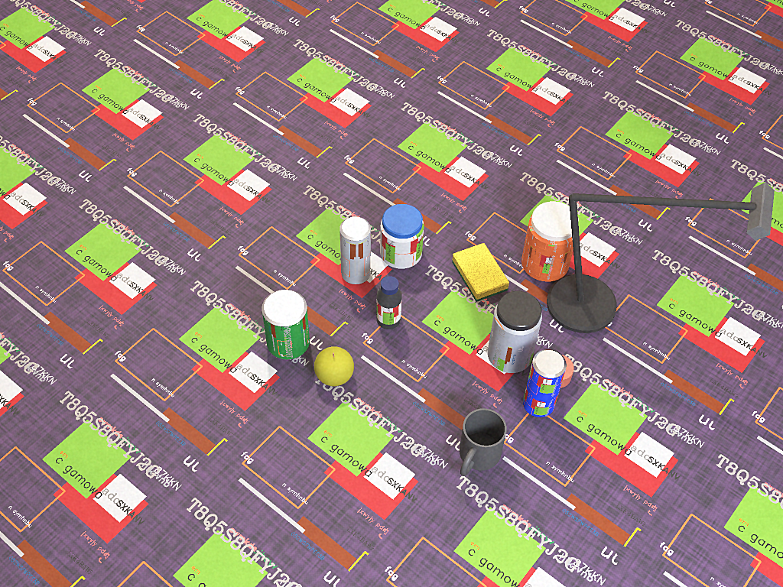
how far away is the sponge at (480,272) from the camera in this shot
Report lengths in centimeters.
Around 186 cm.
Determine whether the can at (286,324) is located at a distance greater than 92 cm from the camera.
Yes.
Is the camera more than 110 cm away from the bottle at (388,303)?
Yes.
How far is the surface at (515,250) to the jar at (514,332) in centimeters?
Around 30 cm.
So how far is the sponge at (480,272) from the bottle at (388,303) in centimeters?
Around 20 cm.
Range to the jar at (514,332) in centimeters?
Around 166 cm.
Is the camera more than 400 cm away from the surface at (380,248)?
No.
